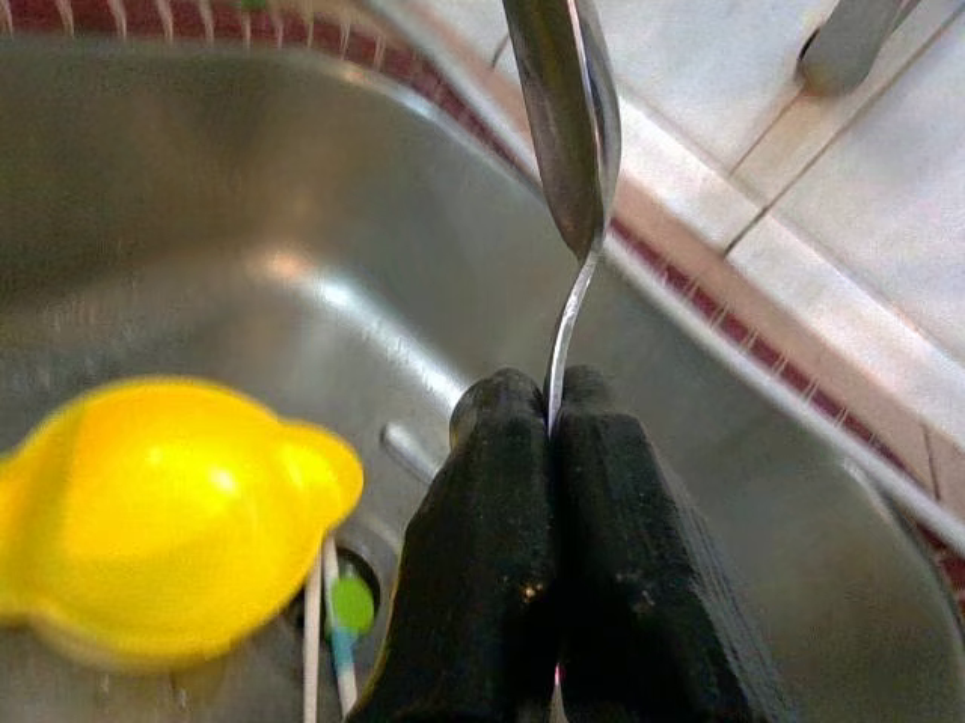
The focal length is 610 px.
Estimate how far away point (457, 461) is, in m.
0.071
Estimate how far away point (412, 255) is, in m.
0.356
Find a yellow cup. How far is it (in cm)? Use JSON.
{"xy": [169, 511], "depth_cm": 24.4}
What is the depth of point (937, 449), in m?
0.327
